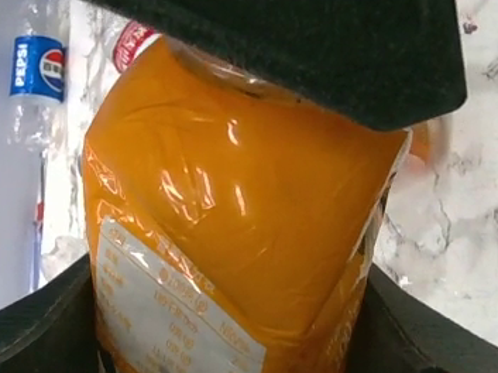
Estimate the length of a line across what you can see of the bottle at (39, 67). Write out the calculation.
Physical span ≈ 6.0 cm
Endpoints: (14, 66), (64, 68)
Apparent span = √((64 - 14)² + (68 - 66)²) = 50 px
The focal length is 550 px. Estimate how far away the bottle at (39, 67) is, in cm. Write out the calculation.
Depth = focal length × physical span / apparent span = 550 × 6.0 / 50 = 66.0 cm
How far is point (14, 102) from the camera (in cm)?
69.3
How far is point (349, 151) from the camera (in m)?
0.086
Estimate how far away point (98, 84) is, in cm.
66.2
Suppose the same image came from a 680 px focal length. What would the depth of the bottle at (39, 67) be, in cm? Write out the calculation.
Depth = focal length × physical span / apparent span = 680 × 6.0 / 50 = 81.6 cm
